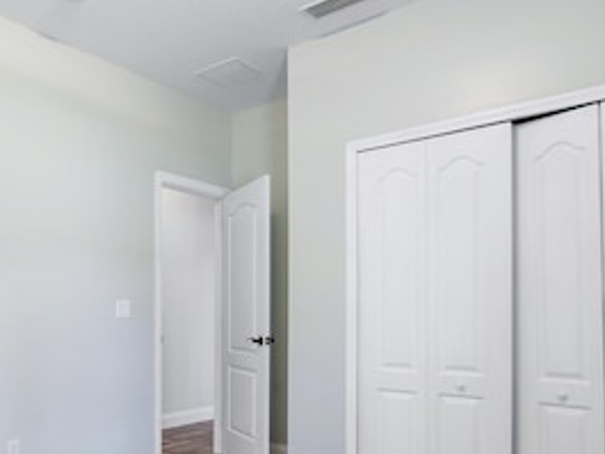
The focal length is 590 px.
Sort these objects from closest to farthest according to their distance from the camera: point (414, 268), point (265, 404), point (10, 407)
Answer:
point (10, 407), point (414, 268), point (265, 404)

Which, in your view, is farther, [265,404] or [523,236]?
[265,404]

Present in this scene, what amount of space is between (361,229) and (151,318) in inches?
59.6

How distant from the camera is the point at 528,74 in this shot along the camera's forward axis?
3309mm

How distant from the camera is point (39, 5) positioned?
10.3 feet

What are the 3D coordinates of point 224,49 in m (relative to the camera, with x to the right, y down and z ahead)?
(-0.52, -1.07, 3.87)

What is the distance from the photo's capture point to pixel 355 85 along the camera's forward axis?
3.73 metres

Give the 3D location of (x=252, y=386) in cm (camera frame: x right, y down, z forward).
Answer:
(-37, 116, 419)

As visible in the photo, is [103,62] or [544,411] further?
[103,62]

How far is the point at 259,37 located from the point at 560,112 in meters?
1.64

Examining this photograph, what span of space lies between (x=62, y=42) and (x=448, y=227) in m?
2.44

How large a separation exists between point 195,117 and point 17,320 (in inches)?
86.2

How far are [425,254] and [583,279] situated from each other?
2.31 ft

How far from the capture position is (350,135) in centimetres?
370

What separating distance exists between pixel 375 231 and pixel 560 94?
102 cm

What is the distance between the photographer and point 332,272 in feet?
11.9

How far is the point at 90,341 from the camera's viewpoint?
3507mm

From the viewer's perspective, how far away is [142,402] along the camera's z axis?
12.6ft

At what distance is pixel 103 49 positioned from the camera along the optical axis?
3.69 m

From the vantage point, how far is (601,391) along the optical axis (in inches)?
117

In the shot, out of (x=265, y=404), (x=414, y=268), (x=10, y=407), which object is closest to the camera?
(x=10, y=407)

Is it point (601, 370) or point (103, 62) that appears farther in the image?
point (103, 62)

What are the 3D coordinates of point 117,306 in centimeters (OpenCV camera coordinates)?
(-122, 52, 373)
